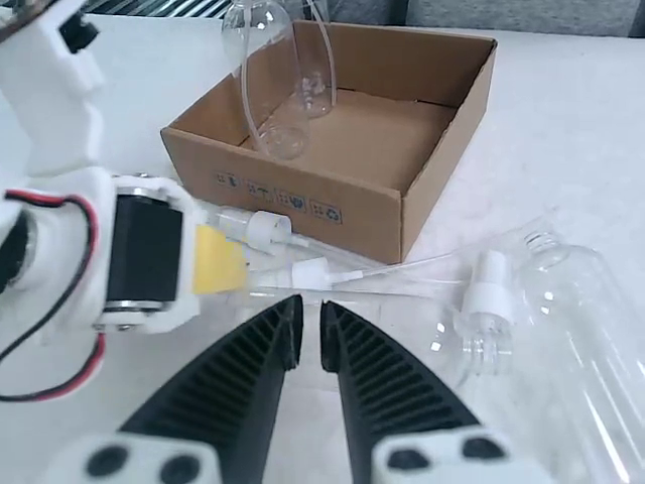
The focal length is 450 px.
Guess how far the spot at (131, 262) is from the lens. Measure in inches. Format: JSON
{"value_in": 5.0}
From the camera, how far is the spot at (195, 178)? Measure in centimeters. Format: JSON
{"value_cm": 28.5}
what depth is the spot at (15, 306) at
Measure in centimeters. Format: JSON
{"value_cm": 12.2}
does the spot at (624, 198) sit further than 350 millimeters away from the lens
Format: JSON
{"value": false}
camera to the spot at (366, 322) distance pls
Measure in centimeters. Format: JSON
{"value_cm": 12.2}
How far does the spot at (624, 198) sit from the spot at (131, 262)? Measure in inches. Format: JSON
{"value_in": 10.3}
